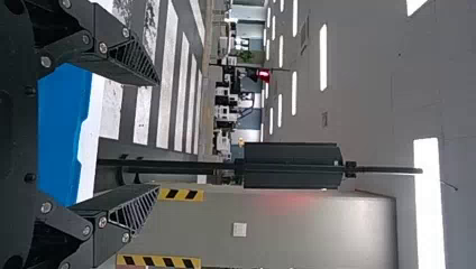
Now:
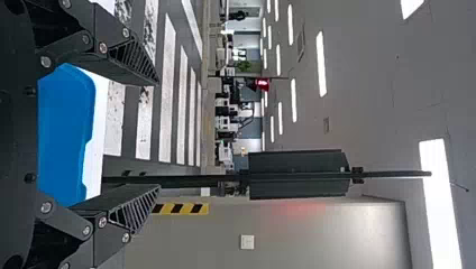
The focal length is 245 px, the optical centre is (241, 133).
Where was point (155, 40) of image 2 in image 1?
[157, 25]
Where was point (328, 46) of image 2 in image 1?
[331, 41]
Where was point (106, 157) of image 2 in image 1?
[102, 140]
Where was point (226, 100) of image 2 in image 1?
[226, 89]
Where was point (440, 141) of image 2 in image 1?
[434, 140]
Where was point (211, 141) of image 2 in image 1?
[210, 130]
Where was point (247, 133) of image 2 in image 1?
[246, 124]
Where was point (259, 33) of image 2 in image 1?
[264, 22]
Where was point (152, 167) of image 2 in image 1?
[149, 152]
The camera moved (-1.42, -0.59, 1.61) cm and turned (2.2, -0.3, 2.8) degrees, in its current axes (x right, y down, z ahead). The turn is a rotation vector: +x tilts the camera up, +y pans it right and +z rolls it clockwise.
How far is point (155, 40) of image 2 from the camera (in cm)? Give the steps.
Same point in image 1: (157, 25)
Lens distortion: small
With the camera's turn undone = (157, 25) rotated by (-2.2, 0.3, -2.8) degrees = (155, 40)
Parallax in x = 155 − 155 = 0 px, too small to triangulate
Estimated depth ≈ 315.2 cm
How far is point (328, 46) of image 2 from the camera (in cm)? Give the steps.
Same point in image 1: (331, 41)
Lens distortion: small
With the camera's turn undone = (331, 41) rotated by (-2.2, 0.3, -2.8) degrees = (327, 47)
Parallax in x = 327 − 328 = -1 px, too small to triangulate
Estimated depth ≈ 432.6 cm
